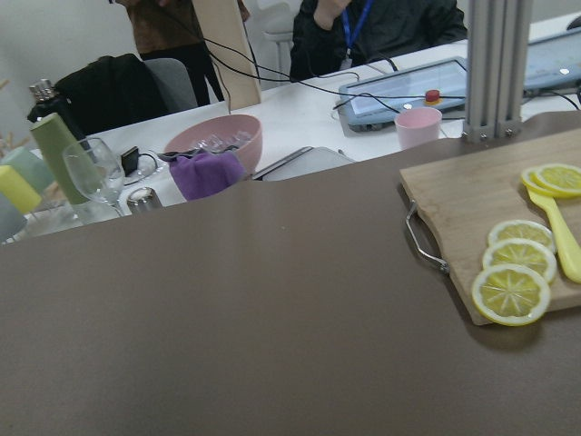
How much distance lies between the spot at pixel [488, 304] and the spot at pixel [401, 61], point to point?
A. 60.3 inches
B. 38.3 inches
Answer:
B
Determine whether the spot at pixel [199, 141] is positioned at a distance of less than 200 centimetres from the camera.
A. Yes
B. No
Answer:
A
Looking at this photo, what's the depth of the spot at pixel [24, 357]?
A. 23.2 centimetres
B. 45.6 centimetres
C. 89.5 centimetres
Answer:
B
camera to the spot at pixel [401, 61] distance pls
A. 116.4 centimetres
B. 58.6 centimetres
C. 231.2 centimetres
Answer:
A
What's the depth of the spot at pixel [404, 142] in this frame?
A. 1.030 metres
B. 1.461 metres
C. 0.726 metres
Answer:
C
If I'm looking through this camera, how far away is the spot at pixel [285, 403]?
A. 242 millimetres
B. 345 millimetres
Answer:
B
